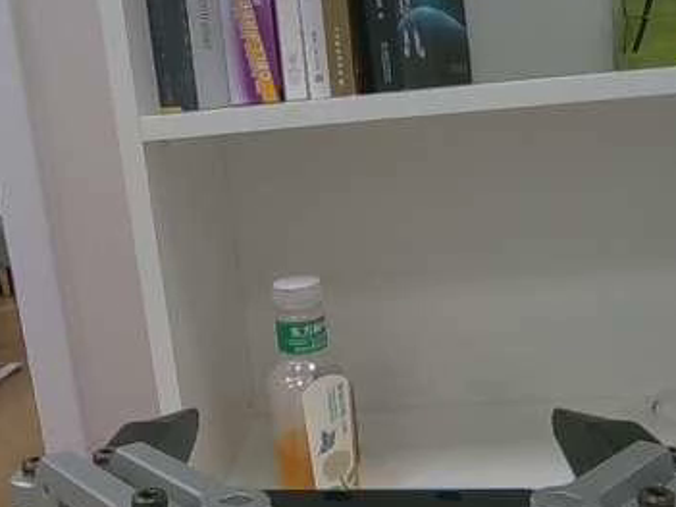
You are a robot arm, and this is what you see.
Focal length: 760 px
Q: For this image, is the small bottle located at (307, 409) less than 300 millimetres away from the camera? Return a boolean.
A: false
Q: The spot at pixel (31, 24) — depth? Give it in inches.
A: 31.3
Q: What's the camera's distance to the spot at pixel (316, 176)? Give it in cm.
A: 79.8
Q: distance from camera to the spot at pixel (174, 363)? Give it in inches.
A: 23.4
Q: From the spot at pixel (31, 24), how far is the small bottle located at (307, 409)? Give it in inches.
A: 20.1
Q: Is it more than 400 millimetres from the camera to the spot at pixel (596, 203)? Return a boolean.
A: true
